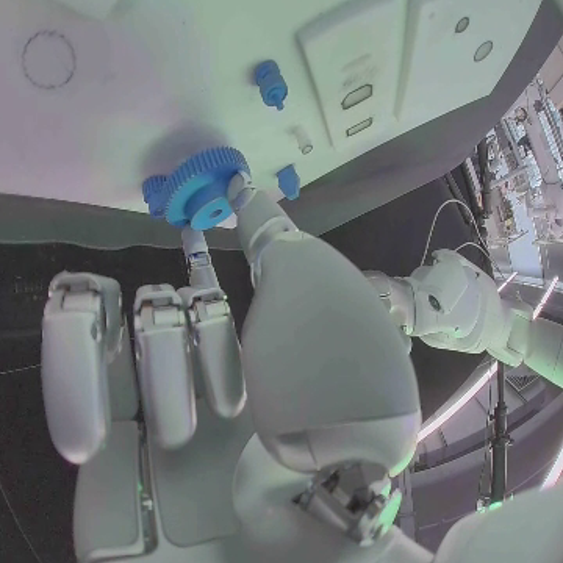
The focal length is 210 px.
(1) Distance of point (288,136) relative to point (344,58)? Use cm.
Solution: Close to 7.0 centimeters.
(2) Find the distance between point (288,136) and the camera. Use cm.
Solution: About 15.0 centimeters from the camera.
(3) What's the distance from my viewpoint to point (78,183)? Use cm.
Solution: 8.9 centimeters.
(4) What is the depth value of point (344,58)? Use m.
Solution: Its depth is about 0.087 meters.
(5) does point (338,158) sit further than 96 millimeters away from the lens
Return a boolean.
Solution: true
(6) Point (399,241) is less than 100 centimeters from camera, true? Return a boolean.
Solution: true
